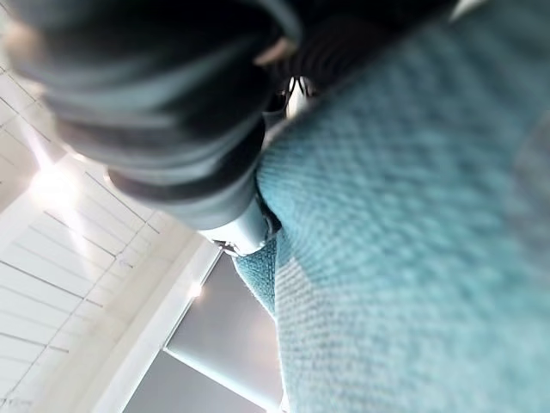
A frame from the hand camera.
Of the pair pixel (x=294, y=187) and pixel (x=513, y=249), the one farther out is pixel (x=294, y=187).
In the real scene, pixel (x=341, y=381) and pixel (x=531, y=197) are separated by 5.4 cm, point to point.
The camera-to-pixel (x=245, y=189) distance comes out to 8.0 cm.
